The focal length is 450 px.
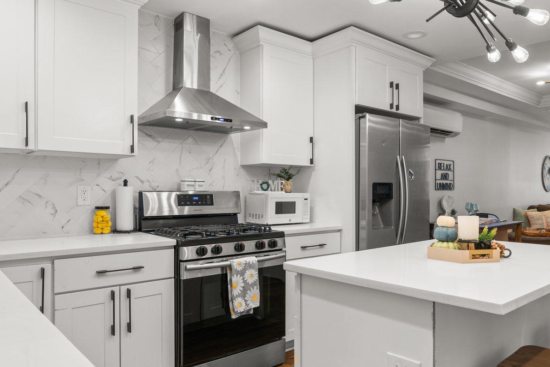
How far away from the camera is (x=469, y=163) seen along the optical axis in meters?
6.64

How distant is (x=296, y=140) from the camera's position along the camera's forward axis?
3.69 metres

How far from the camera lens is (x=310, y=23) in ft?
11.2

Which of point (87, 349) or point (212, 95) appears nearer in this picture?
point (87, 349)

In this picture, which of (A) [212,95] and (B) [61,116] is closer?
(B) [61,116]

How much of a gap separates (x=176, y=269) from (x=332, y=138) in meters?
1.67

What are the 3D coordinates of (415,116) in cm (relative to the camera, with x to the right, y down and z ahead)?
(131, -62, 410)

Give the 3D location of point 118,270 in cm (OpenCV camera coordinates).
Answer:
(-82, 46, 247)

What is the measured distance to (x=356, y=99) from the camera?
3.50 meters

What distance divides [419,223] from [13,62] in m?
3.14

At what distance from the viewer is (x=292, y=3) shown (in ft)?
10.1

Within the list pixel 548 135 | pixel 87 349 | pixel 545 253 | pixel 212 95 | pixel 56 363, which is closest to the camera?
pixel 56 363

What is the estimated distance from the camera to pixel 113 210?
3.16 m

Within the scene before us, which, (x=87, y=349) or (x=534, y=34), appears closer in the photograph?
(x=87, y=349)

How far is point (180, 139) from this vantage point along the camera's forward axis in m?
3.44

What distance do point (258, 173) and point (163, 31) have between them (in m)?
1.31

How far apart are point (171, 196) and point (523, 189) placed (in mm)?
7047

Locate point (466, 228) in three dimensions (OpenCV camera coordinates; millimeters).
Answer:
(806, 191, 1835)

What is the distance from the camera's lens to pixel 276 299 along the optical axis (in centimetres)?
304

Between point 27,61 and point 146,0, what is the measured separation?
81 centimetres

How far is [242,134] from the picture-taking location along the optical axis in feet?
12.2

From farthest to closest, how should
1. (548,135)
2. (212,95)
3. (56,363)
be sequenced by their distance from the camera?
1. (548,135)
2. (212,95)
3. (56,363)

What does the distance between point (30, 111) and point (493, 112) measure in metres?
6.03
